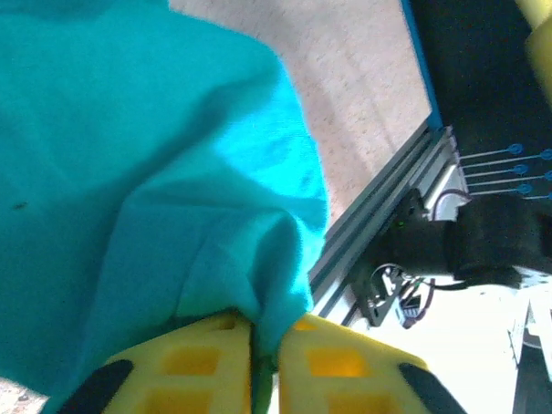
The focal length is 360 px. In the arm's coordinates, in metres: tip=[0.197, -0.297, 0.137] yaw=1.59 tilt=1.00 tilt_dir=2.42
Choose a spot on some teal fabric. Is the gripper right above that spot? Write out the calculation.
Teal fabric: at (197, 186)
Going straight down, the gripper lands at: (87, 294)
Offset right in the image ≈ -0.010 m, ignoring height (the point only appears right of the landing spot because of the viewpoint)
Offset up in the image ≈ 0.038 m
Image right, in the arm's axes = (cos(yaw), sin(yaw)) = (cos(1.59), sin(1.59)) = (-0.019, 1.000)
Image up, in the arm's axes = (-sin(yaw), cos(yaw)) = (-1.000, -0.019)
Move = offset right × image right + offset up × image up = -0.010 × (-0.019, 1.000) + 0.038 × (-1.000, -0.019) = (-0.038, -0.011) m
Target = tip + move = (0.197, -0.297) + (-0.038, -0.011) = (0.159, -0.308) m
Distance to move = √((-0.038)² + (-0.011)²) = 0.040 m
Lined up (within 0.02 m)? 0.040 ≥ 0.02, so no
